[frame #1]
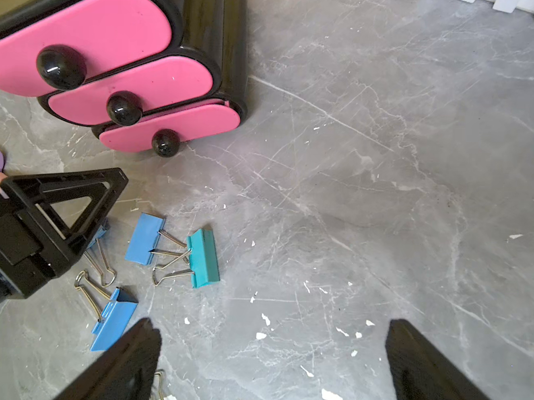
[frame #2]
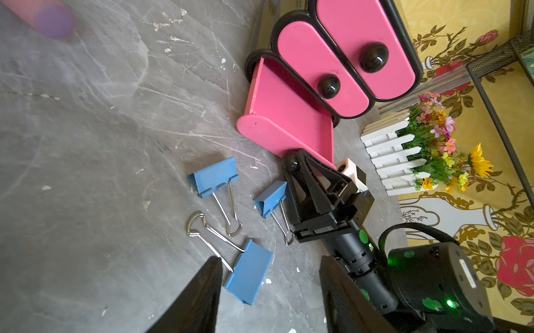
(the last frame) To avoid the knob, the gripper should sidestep left.
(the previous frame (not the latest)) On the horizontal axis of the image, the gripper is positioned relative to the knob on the right.
